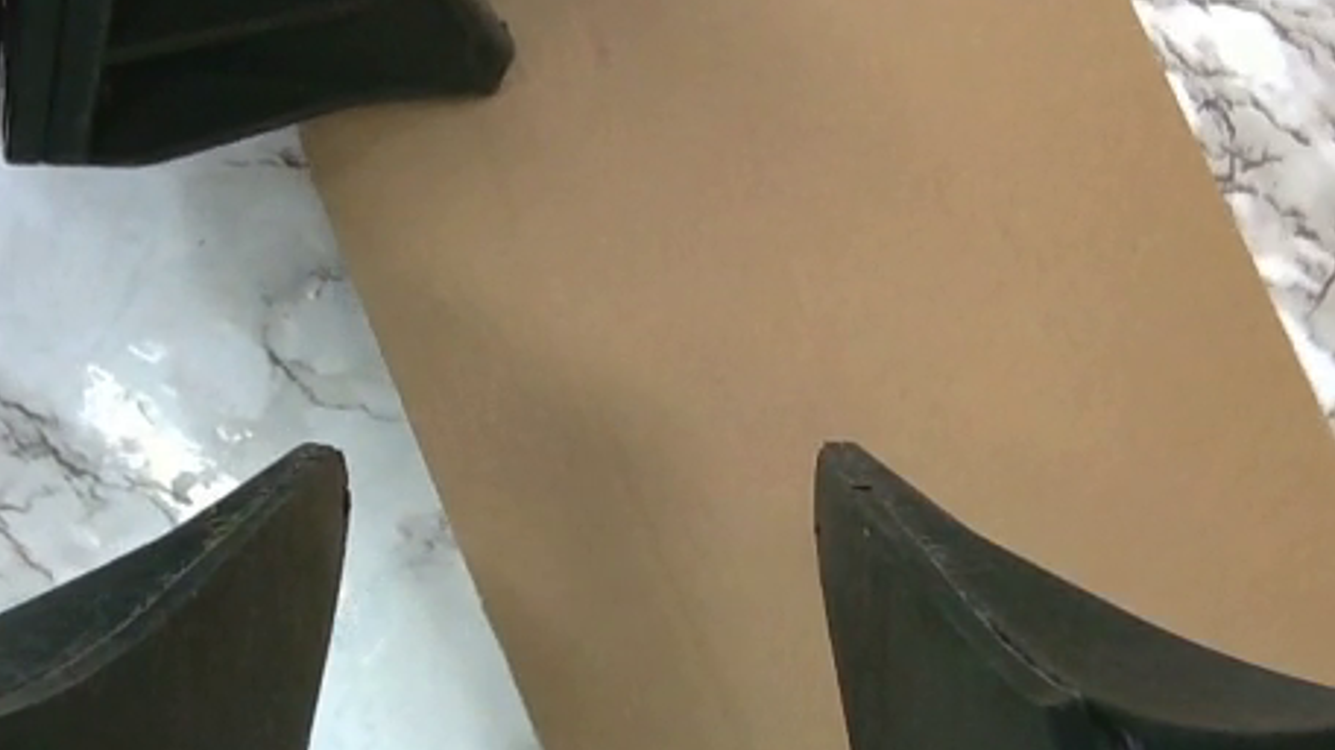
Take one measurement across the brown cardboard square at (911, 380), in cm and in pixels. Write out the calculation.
Physical size ≈ 16.0 cm
Edge pixels: (478, 579), (1236, 231)
Apparent size = √((1236 - 478)² + (579 - 231)²) = 834 px
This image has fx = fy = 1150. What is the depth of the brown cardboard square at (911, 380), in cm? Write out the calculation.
Depth = focal length · physical size / apparent size = 1150 · 16.0 / 834 = 22.1 cm
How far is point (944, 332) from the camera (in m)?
0.218
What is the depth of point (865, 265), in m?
0.219
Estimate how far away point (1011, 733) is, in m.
0.072
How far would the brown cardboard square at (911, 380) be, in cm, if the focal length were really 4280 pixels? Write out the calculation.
Depth = focal length · physical size / apparent size = 4280 · 16.0 / 834 = 82.1 cm
